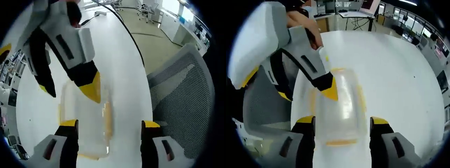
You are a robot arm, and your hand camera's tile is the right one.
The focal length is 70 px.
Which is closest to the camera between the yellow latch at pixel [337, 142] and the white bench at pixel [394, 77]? yellow latch
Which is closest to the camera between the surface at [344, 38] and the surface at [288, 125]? surface at [288, 125]
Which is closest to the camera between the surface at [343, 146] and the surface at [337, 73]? surface at [343, 146]
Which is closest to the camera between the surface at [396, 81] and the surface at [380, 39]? surface at [396, 81]
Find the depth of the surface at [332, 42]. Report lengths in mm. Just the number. 393
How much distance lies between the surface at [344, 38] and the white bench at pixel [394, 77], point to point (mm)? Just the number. 377
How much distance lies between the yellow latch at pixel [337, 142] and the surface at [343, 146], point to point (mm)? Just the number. 22
